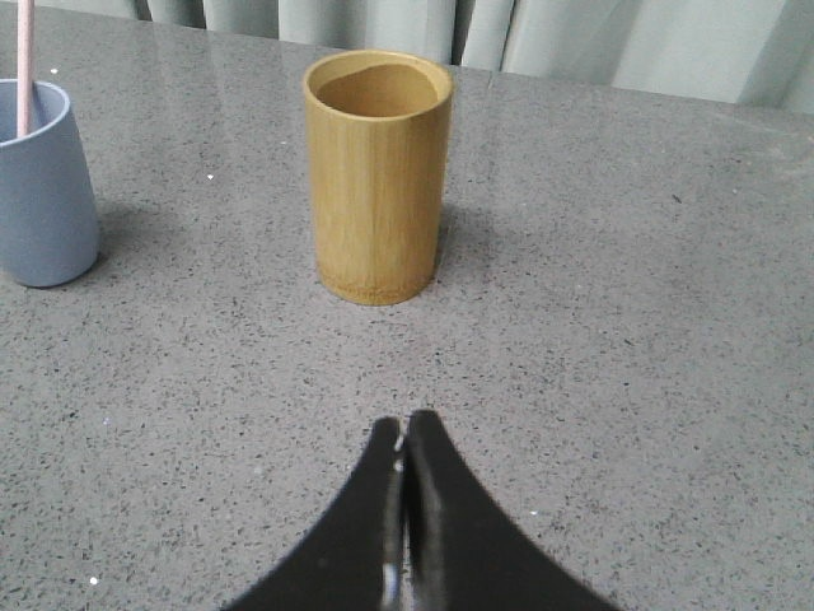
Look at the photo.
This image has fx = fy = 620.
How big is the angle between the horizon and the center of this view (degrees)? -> 45 degrees
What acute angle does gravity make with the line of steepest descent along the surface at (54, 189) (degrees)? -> 7 degrees
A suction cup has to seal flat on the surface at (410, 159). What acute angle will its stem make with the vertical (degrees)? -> 88 degrees
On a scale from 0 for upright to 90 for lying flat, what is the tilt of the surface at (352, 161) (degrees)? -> 1 degree
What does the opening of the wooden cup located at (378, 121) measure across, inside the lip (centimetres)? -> 8 centimetres
